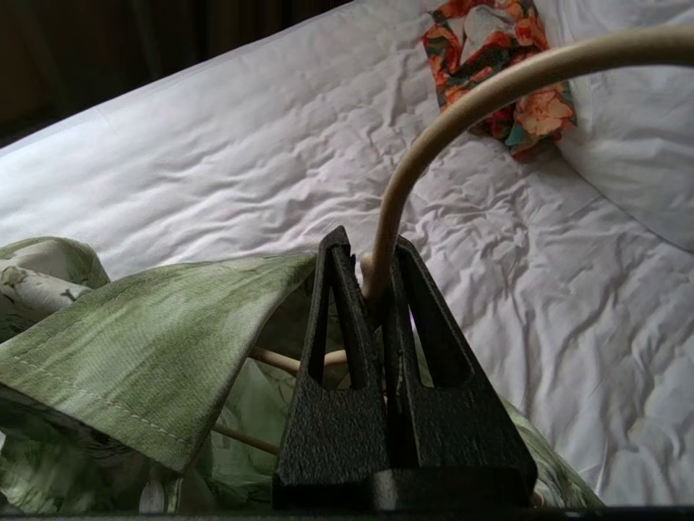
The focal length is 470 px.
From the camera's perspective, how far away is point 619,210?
2.864 feet

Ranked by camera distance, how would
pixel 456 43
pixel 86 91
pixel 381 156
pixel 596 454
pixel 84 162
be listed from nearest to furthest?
pixel 596 454
pixel 84 162
pixel 381 156
pixel 456 43
pixel 86 91

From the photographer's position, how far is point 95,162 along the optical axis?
0.74 meters

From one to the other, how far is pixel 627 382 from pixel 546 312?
14.8 cm

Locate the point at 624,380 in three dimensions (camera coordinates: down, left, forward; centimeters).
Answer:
(17.9, -41.1, 69.9)

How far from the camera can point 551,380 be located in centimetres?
68.1

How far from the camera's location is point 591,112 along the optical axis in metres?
0.84

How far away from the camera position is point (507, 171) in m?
0.89

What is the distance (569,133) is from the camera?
87.2 centimetres

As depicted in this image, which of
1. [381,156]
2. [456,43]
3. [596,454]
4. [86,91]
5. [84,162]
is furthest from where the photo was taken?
[86,91]

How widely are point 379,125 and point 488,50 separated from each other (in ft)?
0.79

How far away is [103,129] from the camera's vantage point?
771 millimetres

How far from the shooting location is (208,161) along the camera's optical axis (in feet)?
2.56

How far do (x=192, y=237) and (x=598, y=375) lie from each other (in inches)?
25.27

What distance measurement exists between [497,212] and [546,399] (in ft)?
1.08

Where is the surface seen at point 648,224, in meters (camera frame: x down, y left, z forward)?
(-0.064, -0.541, 0.849)

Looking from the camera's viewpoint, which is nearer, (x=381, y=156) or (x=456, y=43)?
(x=381, y=156)

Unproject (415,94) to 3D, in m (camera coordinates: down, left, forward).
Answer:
(-0.336, -0.136, 0.948)

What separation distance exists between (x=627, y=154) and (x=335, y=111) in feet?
1.72

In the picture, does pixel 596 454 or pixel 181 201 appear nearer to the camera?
pixel 596 454

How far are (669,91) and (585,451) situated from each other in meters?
0.59

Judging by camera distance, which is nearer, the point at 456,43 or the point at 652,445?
the point at 652,445

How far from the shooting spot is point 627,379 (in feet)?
2.30
